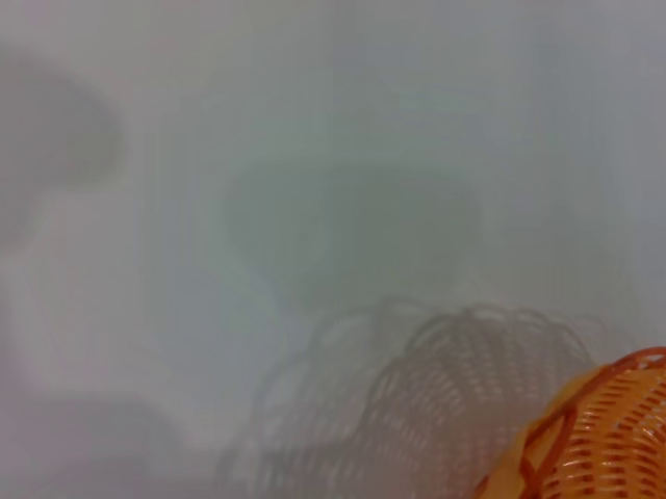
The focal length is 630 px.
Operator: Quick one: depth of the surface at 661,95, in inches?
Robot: 15.8 in
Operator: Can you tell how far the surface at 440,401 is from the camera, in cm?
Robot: 23.9 cm
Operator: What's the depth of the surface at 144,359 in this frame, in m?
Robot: 0.171 m
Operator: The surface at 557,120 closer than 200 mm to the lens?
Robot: No
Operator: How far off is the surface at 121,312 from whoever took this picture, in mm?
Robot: 169 mm
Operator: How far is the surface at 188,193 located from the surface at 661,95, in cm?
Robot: 34.0 cm
